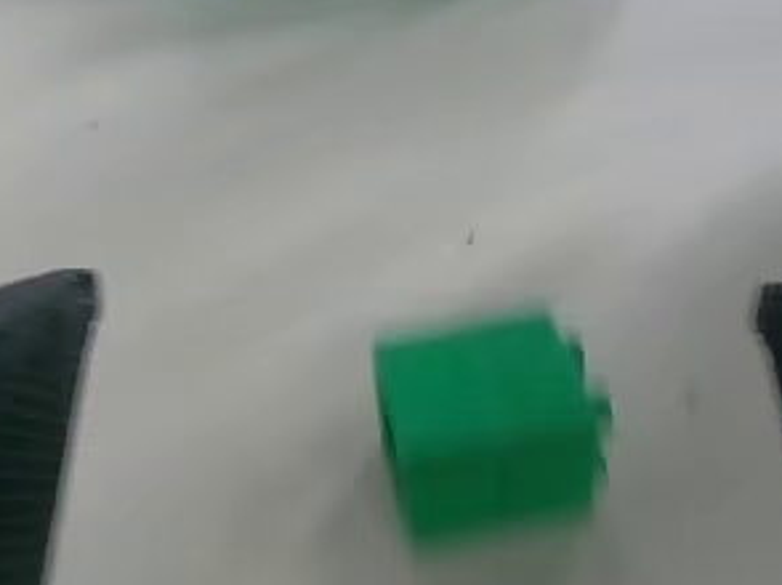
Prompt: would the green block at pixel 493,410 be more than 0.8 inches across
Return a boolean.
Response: true

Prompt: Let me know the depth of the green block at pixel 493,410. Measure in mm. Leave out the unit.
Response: 197

